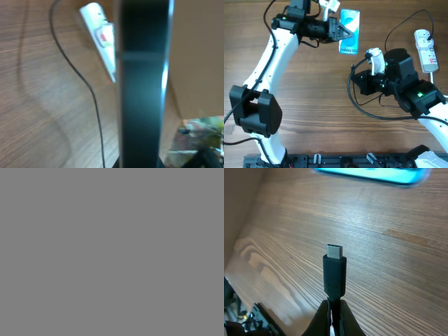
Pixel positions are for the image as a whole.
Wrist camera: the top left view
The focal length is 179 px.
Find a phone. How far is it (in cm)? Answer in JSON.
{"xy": [141, 99], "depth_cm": 5.0}
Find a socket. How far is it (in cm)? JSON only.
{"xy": [99, 38], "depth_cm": 43.2}
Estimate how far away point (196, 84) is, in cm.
84.3
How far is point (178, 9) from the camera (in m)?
0.711
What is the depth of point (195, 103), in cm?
89.9
